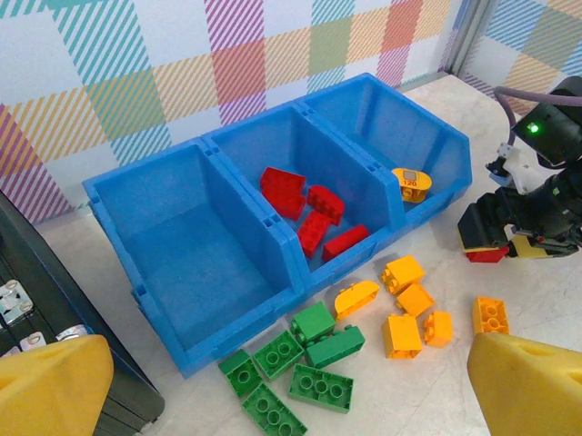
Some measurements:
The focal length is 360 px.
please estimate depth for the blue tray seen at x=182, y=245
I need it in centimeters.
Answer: 49.3
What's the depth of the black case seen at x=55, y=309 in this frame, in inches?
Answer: 8.3
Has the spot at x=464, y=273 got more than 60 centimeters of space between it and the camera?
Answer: No.
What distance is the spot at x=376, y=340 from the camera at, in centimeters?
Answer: 42.2
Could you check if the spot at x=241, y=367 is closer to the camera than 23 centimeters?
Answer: No.
